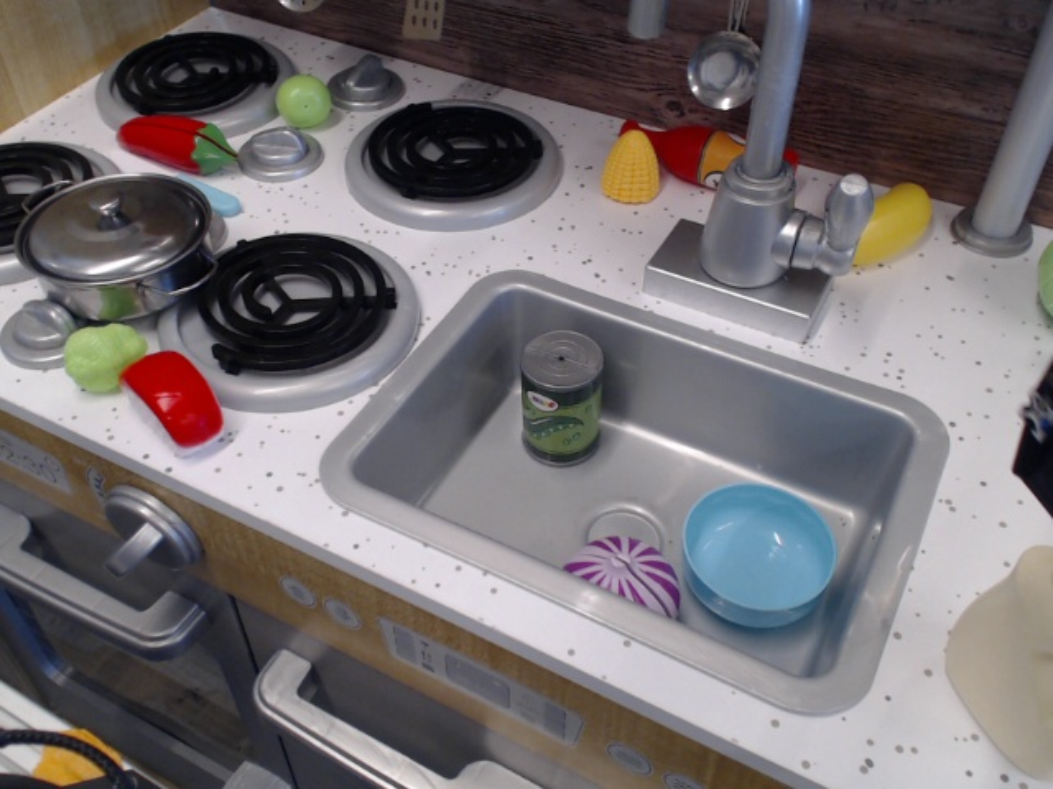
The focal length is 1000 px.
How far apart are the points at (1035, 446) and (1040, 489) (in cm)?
1.3
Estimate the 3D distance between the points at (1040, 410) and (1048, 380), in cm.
1.3
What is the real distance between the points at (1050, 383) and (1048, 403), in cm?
1.4
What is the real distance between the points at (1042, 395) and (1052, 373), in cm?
1.2
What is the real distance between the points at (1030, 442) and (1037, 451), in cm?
0.5
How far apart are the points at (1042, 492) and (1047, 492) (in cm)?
0.2
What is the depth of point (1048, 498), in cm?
28.1
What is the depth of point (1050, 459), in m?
0.277
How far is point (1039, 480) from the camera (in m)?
0.283
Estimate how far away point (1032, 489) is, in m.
0.287
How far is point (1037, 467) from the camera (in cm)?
28.3
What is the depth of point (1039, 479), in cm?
28.3
